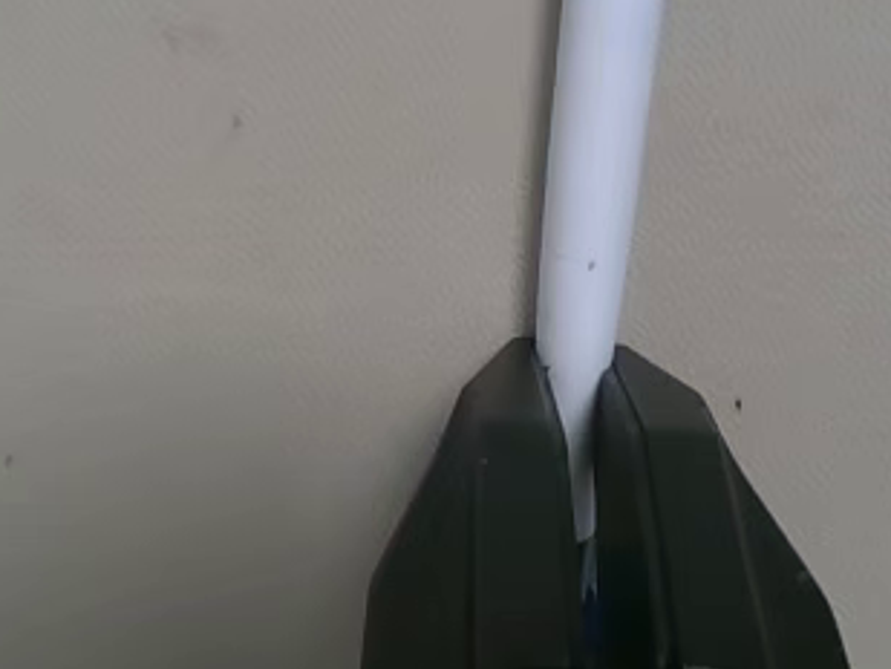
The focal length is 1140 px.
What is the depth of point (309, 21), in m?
0.12
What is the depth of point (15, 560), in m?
0.14
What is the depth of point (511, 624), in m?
0.08
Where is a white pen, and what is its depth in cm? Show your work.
Location: (609, 116)
Edge pixels: (543, 175), (638, 184)
Span in pixels = √((638 − 543)² + (184 − 175)²) = 95 px
Actual span ≈ 1.1 cm
Depth = focal length × actual span ÷ span in pixels = 1140 × 1.1 ÷ 95 = 13.2 cm
